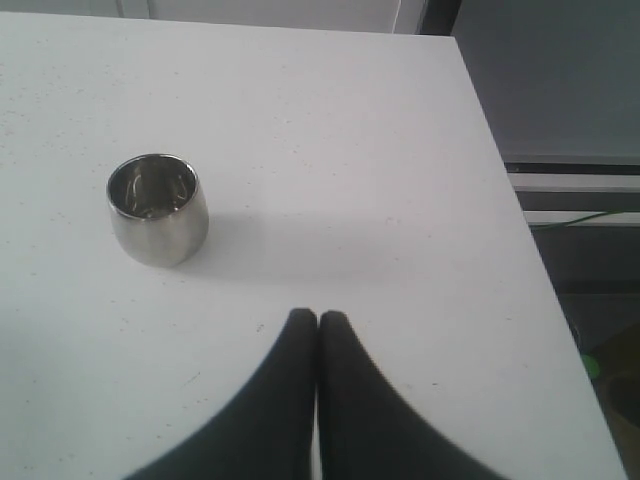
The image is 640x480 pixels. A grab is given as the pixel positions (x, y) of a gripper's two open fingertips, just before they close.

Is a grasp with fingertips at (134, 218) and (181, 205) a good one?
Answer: No

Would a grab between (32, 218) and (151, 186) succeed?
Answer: No

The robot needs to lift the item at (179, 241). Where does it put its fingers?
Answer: [[99, 224], [213, 196]]

